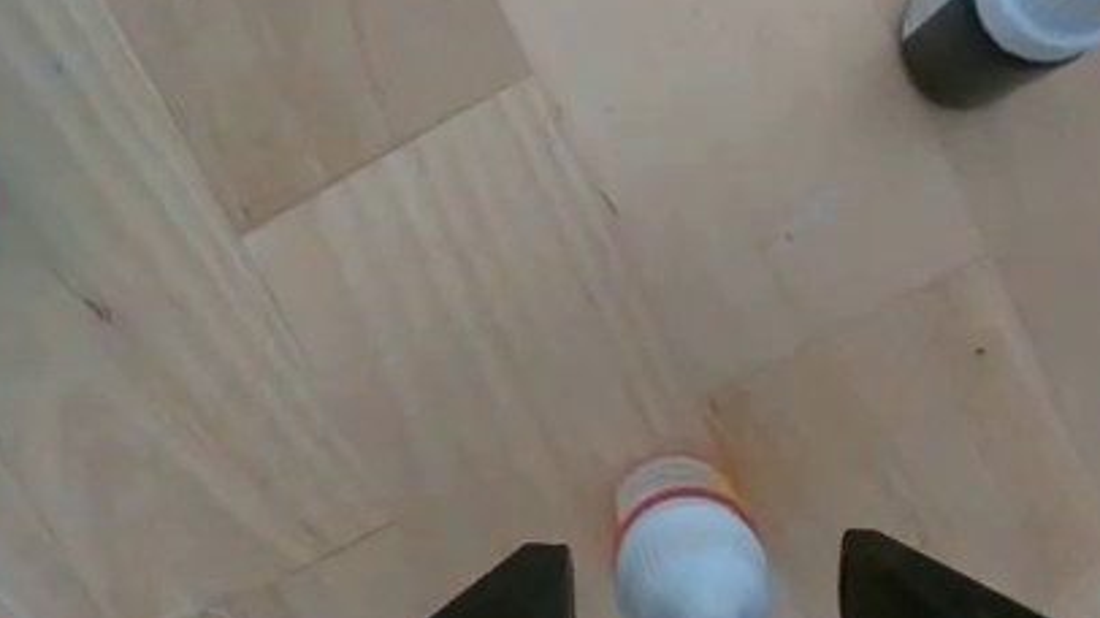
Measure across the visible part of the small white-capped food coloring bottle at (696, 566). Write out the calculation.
Actual size ≈ 1.8 cm
Endpoints: (613, 566), (770, 566)
Apparent size = 770 − 613 = 157 px
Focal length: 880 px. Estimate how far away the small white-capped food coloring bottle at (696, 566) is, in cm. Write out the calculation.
Distance from the camera = focal length × actual size ÷ apparent size = 880 × 1.8 ÷ 157 = 10.1 cm
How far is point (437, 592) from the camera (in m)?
0.128
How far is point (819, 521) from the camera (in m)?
0.127
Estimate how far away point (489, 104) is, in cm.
12.0
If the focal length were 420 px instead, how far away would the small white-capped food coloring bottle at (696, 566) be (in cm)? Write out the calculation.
Distance from the camera = focal length × actual size ÷ apparent size = 420 × 1.8 ÷ 157 = 4.8 cm
